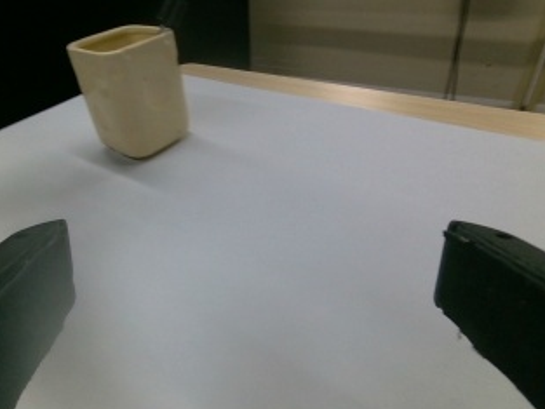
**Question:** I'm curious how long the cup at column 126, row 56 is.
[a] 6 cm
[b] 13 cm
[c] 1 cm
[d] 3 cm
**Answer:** b

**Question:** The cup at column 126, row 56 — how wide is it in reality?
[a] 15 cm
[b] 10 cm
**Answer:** b

